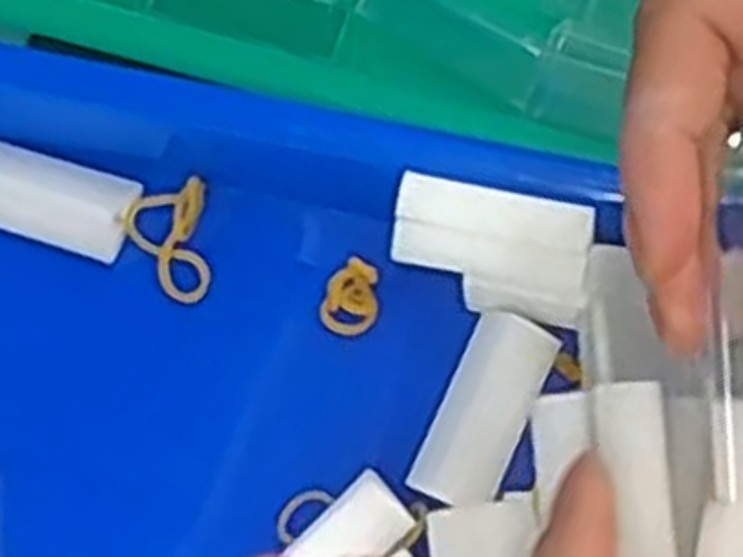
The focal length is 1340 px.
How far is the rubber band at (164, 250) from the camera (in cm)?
33.2
